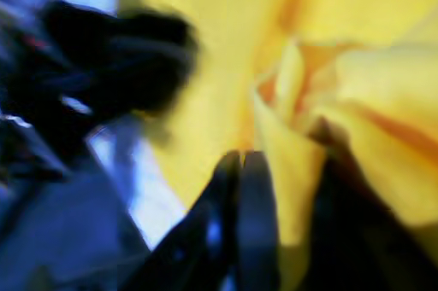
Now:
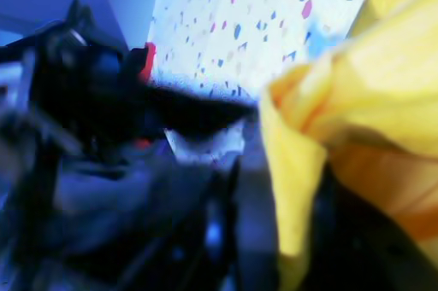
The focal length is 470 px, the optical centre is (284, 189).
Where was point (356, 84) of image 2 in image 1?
moved
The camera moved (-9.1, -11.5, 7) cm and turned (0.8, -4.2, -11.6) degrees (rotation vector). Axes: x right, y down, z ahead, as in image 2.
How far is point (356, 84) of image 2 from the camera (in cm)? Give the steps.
Same point in image 1: it moved, so can't triangulate
Depth ≈ 11.3 cm
